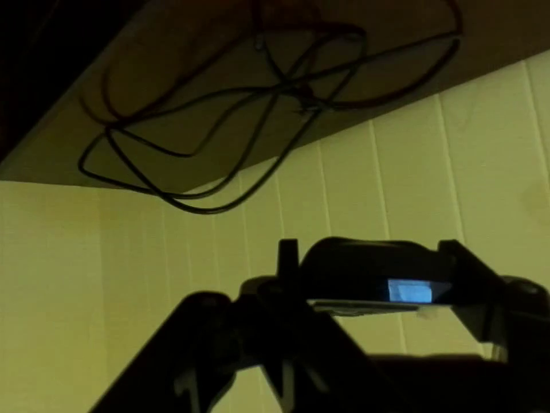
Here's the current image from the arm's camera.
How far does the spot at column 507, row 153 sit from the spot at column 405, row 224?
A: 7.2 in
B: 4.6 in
B
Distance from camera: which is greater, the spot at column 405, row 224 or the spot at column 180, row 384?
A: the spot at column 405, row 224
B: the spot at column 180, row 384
A
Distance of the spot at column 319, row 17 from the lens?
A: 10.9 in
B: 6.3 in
A
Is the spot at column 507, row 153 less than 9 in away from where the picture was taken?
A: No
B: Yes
A
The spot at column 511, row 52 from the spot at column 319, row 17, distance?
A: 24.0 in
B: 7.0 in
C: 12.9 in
B
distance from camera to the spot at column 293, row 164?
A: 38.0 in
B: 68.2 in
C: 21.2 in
C
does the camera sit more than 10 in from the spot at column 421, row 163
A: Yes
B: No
A
